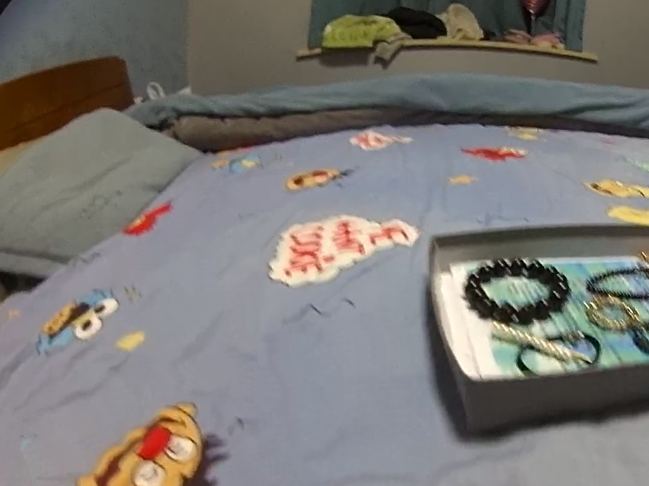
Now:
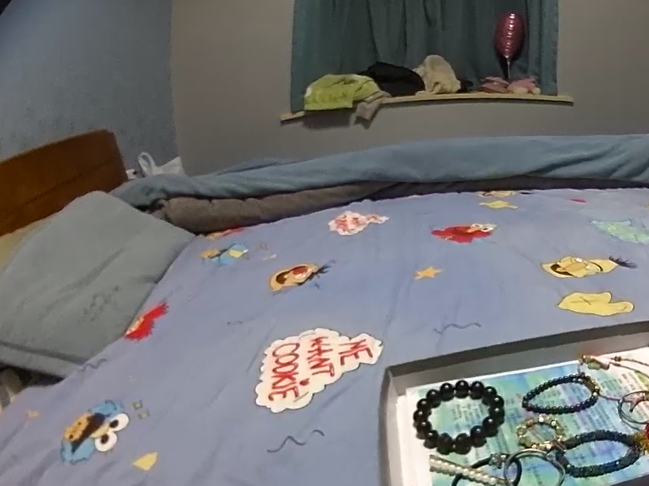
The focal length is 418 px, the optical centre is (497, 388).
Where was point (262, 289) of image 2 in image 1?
[278, 189]
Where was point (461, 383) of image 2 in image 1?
[517, 261]
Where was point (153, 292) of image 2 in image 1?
[157, 198]
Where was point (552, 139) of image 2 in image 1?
[581, 85]
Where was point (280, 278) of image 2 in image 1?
[297, 180]
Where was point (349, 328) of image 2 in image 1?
[379, 216]
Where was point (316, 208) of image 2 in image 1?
[334, 129]
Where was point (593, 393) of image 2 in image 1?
out of view
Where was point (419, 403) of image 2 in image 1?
[471, 276]
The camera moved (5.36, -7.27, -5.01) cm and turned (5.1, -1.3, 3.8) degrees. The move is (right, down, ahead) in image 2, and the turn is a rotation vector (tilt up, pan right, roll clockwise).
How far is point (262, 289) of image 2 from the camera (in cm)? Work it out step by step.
Same point in image 1: (278, 189)
Lens distortion: too large to triangulate
Estimated depth ≈ 62.9 cm
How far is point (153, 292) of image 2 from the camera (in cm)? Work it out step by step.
Same point in image 1: (157, 198)
Lens distortion: too large to triangulate
Estimated depth ≈ 61.7 cm
